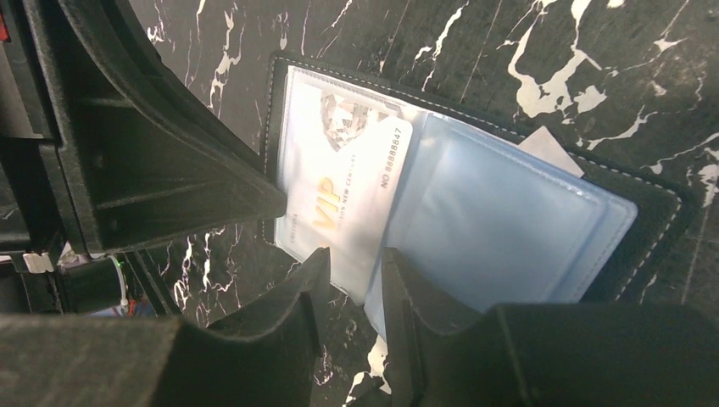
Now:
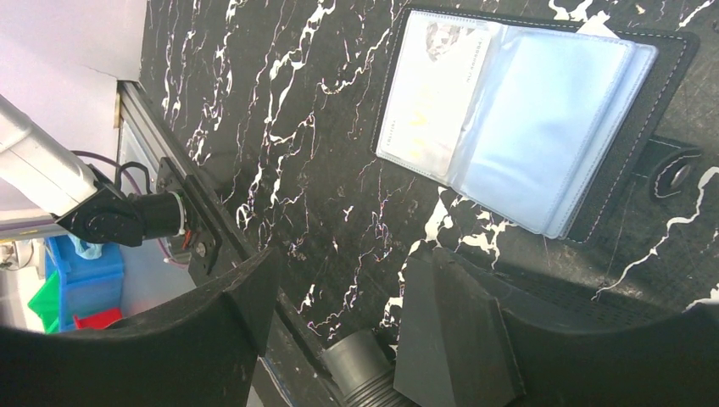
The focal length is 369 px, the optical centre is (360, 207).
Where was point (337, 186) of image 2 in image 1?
[266, 282]
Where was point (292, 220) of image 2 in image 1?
[226, 310]
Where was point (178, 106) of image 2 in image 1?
hidden
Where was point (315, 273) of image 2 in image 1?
hidden
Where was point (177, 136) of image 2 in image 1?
hidden
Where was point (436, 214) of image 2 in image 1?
[379, 345]
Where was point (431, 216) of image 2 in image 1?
[374, 346]
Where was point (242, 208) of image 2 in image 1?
[178, 284]
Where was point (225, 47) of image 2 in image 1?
hidden
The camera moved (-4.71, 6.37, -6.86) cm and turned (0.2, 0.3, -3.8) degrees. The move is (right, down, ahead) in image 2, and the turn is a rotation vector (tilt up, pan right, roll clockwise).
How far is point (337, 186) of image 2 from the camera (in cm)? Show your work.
In image 1: (266, 282)
Lens distortion: small
Without the rotation = (266, 282) rotated by (-0.2, -0.3, 3.8) degrees = (259, 277)
Parallax in y = 277 - 186 = 91 px
Pixels from centre = 277 - 207 = 70 px
Depth = (focal length * move down - pixels from centre * move ahead) / parallax = (369 * 6.37 - 70 * (-6.86)) / 91 = (2350.53 - (-480.2)) / 91 = 2830.73 / 91 = 31.1 cm
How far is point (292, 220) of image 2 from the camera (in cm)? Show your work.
In image 1: (226, 310)
Lens distortion: small
Without the rotation = (226, 310) rotated by (-0.2, -0.3, 3.8) degrees = (217, 302)
Parallax in y = 302 - 220 = 82 px
Pixels from centre = 302 - 207 = 95 px
Depth = (focal length * move down - pixels from centre * move ahead) / parallax = (369 * 6.37 - 95 * (-6.86)) / 82 = (2350.53 - (-651.7)) / 82 = 3002.23 / 82 = 36.6 cm
